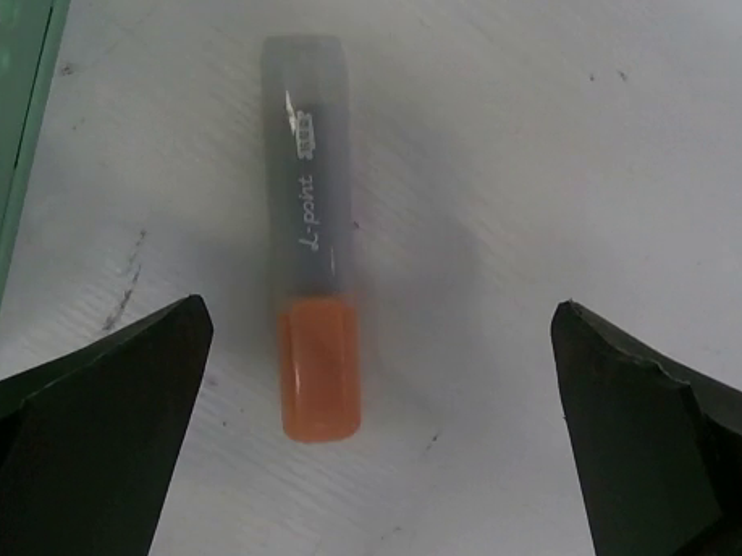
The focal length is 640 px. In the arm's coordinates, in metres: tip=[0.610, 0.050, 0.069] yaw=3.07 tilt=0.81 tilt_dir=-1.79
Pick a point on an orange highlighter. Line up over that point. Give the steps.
Orange highlighter: pixel (303, 67)
Where the gripper would land: (364, 284)
Offset right in the picture: about -0.019 m
Offset up in the picture: about 0.064 m
Picture right, in the arm's axes = (cos(yaw), sin(yaw)) = (cos(3.07), sin(3.07)) = (-0.997, 0.072)
Picture up, in the arm's axes = (-sin(yaw), cos(yaw)) = (-0.072, -0.997)
Move = offset right * picture right + offset up * picture up = -0.019 * (-0.997, 0.072) + 0.064 * (-0.072, -0.997) = (0.014, -0.065) m
New position = tip + move = (0.610, 0.050) + (0.014, -0.065) = (0.624, -0.015) m
Length of the move = sqrt(0.014^2 + (-0.065)^2) = 0.066 m
Lined up already (within 0.02 m)? 0.066 >= 0.02, so no
